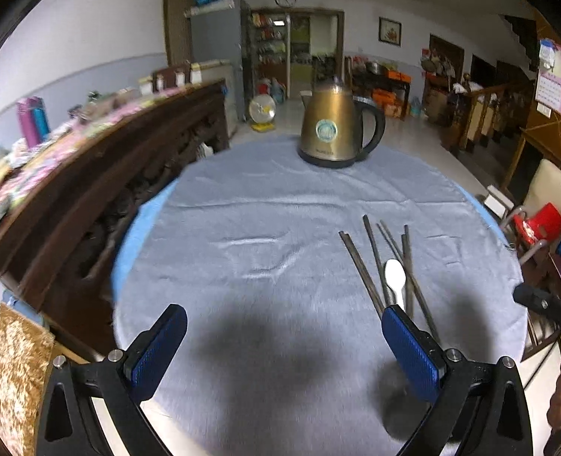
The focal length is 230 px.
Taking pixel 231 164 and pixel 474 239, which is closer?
pixel 474 239

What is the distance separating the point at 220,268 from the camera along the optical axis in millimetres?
339

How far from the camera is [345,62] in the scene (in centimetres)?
354.4

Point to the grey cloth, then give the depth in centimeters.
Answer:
(267, 216), 42.7 centimeters

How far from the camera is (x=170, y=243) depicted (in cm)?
37.6

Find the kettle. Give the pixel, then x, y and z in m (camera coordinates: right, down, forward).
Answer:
(335,126), at (0.131, -0.245, 0.503)

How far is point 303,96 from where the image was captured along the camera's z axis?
0.531 metres

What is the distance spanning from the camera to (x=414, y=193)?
49.4 centimetres

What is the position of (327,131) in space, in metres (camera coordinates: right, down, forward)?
(0.112, -0.234, 0.512)

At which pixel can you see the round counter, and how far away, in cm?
[132, 241], 37.5 cm

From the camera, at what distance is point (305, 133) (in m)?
0.558

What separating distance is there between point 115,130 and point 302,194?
15.98 inches

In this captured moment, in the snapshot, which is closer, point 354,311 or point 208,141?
point 354,311

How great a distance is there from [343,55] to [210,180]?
4.633 m

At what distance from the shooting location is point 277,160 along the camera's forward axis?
0.600m

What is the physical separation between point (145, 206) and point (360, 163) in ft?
1.829

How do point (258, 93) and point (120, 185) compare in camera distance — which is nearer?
point (120, 185)

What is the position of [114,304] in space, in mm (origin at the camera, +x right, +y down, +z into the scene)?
(-275, 121, 291)

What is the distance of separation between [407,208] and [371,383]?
373 mm

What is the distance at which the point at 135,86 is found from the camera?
4.563ft
